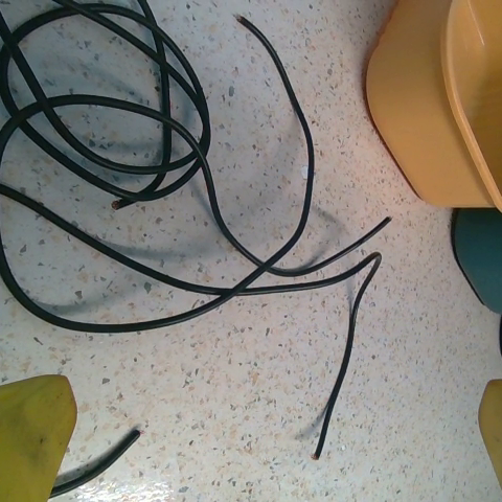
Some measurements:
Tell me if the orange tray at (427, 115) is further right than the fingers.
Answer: yes
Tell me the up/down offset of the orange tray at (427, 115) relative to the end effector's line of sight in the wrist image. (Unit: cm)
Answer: up: 3.4 centimetres
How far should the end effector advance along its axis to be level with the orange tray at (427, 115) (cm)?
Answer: 19.2 centimetres
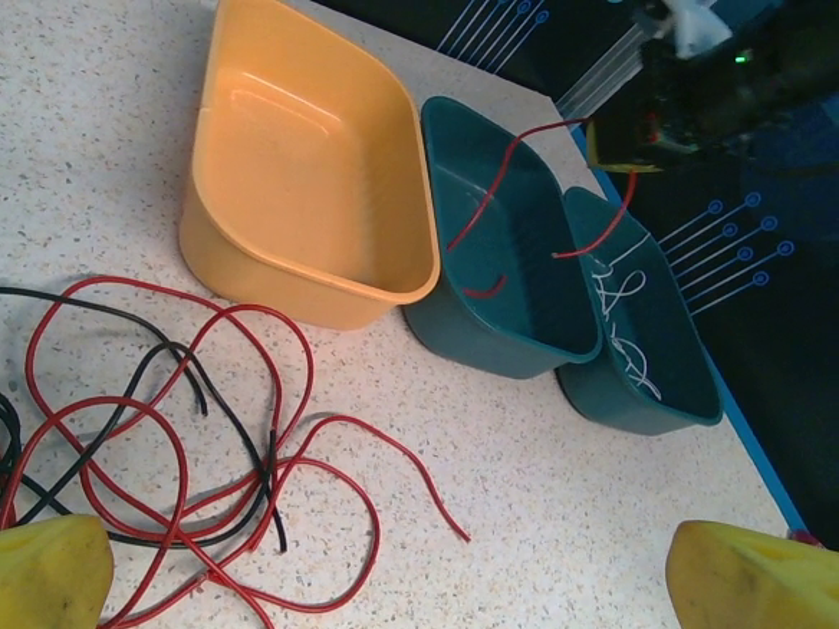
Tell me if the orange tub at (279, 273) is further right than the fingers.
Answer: no
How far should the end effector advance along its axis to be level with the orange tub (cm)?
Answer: 21.6 centimetres
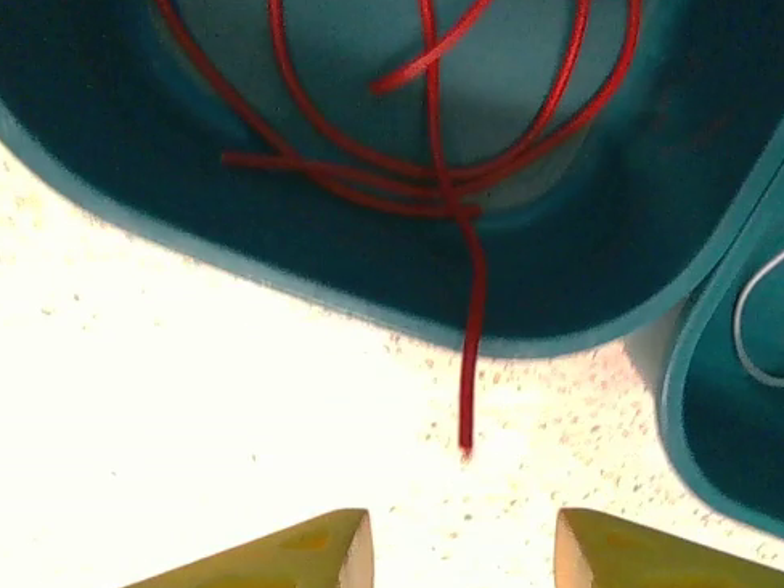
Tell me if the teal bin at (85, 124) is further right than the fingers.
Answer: no
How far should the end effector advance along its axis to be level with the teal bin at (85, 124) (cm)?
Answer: 6.3 centimetres
